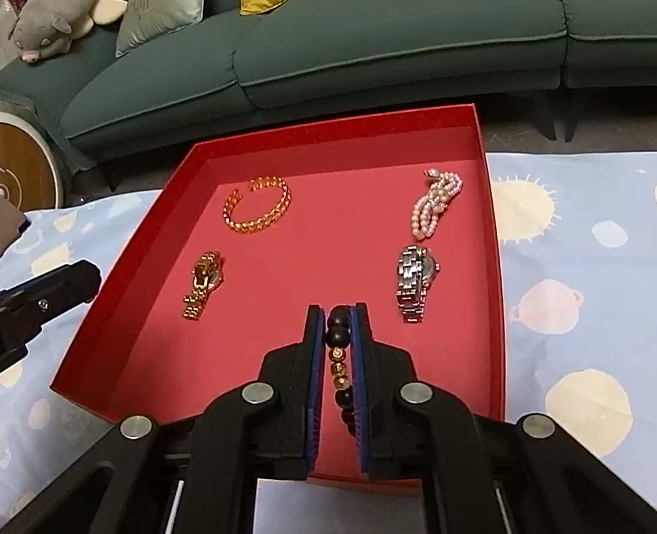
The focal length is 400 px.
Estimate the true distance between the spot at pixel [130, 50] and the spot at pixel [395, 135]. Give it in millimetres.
I'd say 1284 mm.
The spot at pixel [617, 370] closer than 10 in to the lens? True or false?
true
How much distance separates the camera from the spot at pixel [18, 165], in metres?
The depth is 0.922 m.
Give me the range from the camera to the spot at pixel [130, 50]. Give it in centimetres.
Close to 110.5 cm.
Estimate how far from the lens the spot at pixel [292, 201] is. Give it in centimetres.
Roughly 31.0 cm from the viewpoint.
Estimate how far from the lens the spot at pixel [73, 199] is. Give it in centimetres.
The camera is 120.5 cm from the spot at pixel [73, 199].
